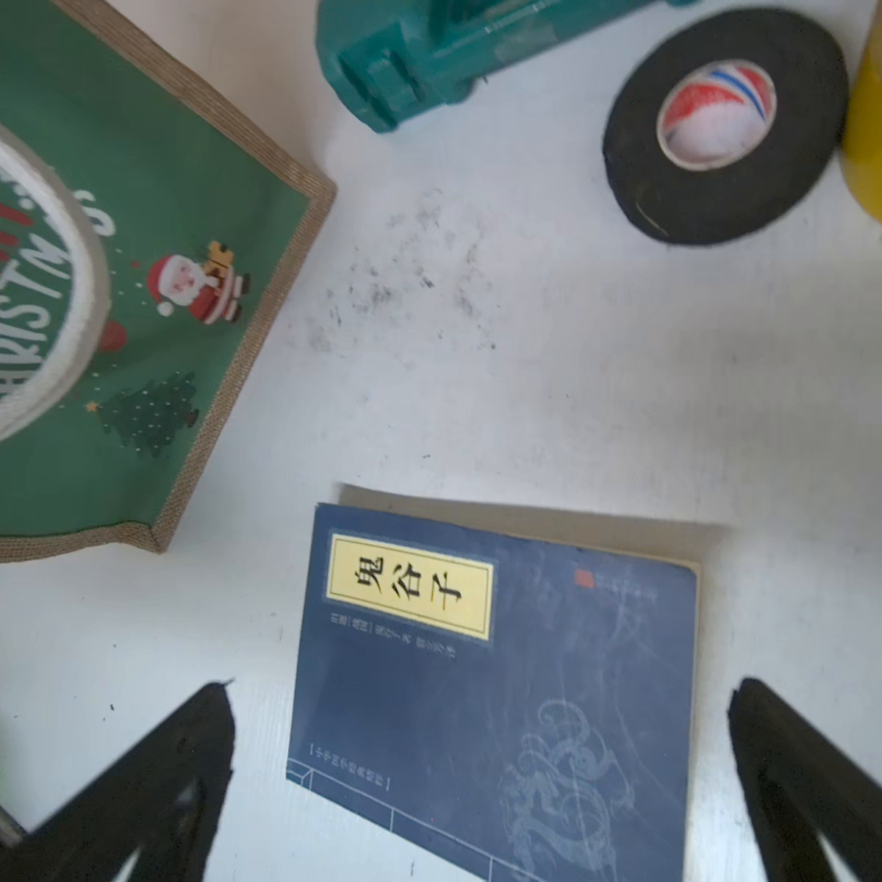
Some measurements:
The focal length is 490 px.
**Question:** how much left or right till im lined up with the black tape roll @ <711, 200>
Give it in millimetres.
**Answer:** right 93mm

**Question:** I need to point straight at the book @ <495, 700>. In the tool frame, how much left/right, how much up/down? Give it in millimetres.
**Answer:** right 9mm; down 97mm

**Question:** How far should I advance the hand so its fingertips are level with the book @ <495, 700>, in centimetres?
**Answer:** ~7.5cm

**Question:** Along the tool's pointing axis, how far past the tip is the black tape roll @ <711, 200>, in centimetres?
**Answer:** ~15.1cm

